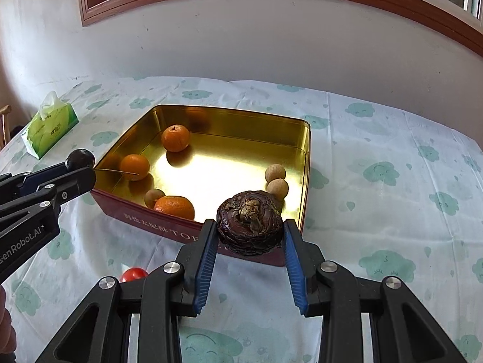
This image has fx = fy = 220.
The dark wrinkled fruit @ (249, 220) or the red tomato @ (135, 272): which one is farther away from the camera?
Looks like the red tomato.

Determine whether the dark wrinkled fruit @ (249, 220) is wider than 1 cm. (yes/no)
Yes.

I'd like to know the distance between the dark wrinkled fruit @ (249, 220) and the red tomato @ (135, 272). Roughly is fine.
0.13 m or so.

